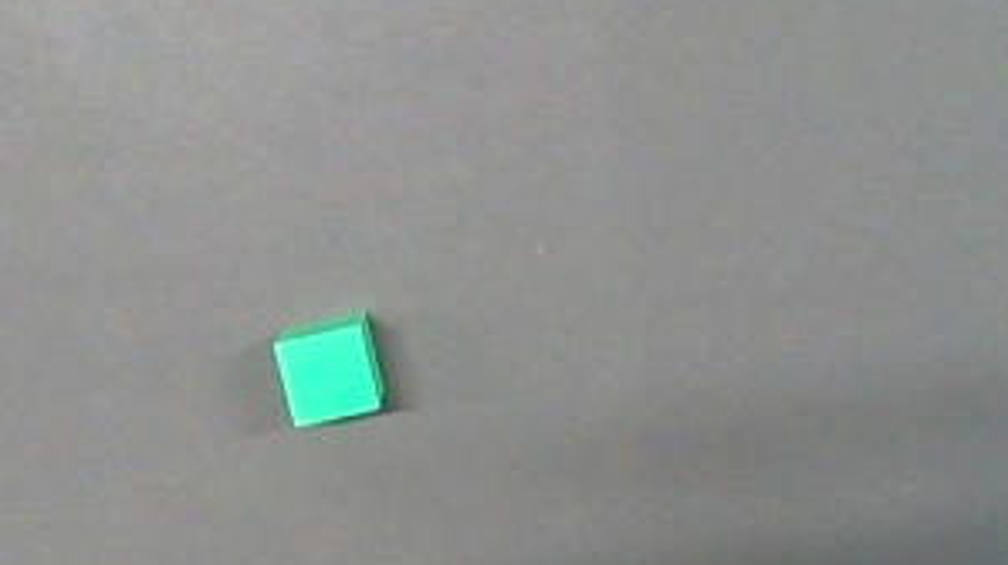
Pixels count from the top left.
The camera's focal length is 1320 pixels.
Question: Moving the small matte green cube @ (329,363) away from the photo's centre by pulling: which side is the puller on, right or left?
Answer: Left.

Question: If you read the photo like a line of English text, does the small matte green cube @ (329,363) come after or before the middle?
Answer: Before.

